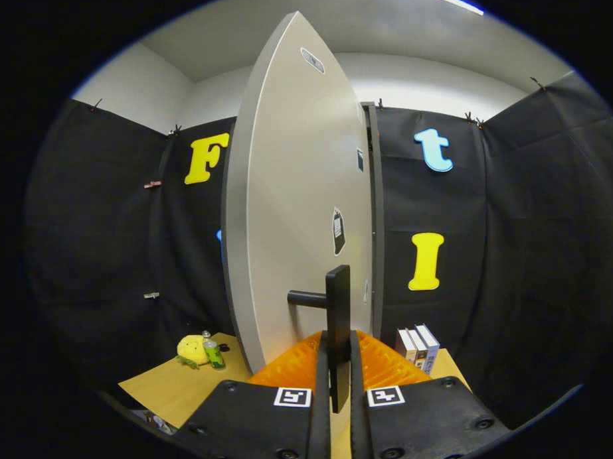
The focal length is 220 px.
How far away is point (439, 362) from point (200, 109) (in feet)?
6.369

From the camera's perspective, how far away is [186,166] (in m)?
1.000

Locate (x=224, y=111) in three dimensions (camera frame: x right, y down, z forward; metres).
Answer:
(-0.501, -0.769, 1.012)

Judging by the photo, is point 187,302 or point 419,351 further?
point 187,302

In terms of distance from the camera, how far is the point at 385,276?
0.889 m

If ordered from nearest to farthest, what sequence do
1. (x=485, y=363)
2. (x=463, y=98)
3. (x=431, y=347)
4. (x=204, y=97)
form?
(x=431, y=347) < (x=485, y=363) < (x=463, y=98) < (x=204, y=97)

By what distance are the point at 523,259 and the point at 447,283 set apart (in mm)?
397

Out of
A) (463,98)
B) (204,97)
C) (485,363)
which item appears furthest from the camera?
(204,97)

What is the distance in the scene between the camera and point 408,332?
54.5 cm

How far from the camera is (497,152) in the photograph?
27.19 inches

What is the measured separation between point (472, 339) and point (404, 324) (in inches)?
17.42

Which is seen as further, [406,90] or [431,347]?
[406,90]

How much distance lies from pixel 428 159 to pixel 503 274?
0.724m

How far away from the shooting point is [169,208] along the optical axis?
100.1 cm

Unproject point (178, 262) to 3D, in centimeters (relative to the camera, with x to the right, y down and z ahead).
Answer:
(-66.9, 18.4, 97.4)

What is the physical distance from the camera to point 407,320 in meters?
0.870

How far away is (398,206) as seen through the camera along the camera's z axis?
2.885 feet

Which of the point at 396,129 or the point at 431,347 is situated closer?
the point at 431,347

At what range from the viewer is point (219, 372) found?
2.000ft

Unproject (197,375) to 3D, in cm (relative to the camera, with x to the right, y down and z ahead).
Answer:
(-45.2, 61.6, 56.2)

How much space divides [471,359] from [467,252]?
719 mm

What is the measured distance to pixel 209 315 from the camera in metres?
0.955

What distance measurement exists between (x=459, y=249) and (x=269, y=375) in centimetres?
103.7
